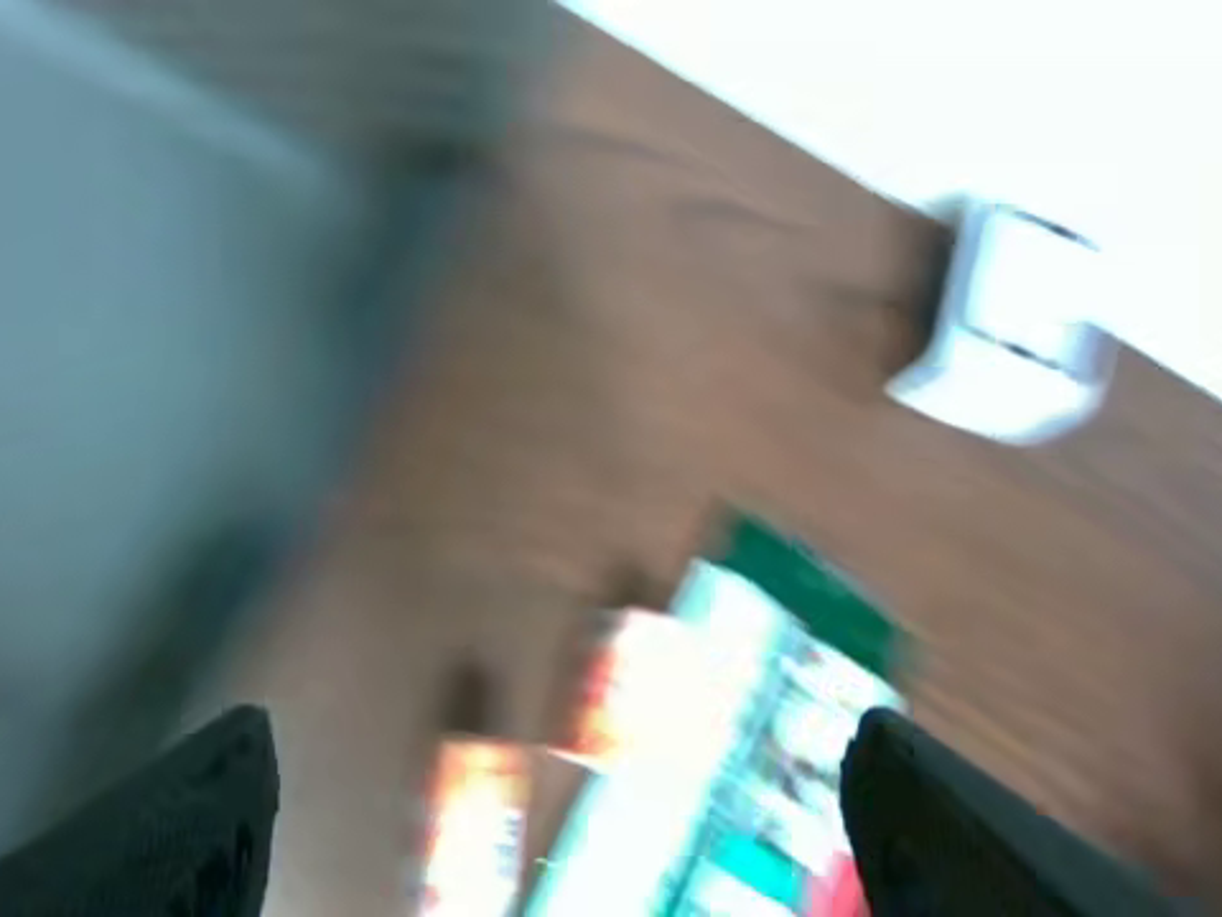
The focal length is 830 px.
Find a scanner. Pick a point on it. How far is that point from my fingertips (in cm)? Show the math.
Where the fingertips would meet: pixel (544, 752), depth: about 9.5 cm
Scanner: pixel (1006, 319), depth: about 49.2 cm
Ahead = object depth - fingertip depth = 49.2 - 9.5 = 39.7 cm
Right of the fingertips: about 27.2 cm
Down from the fingertips: about -11.8 cm
Total distance = sqrt(ahead^2 + right^2 + down^2) = sqrt(39.7^2 + 27.2^2 + (-11.8)^2) = 49.5 cm
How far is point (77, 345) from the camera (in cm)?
35.1
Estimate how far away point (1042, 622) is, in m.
0.54
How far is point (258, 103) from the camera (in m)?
0.40
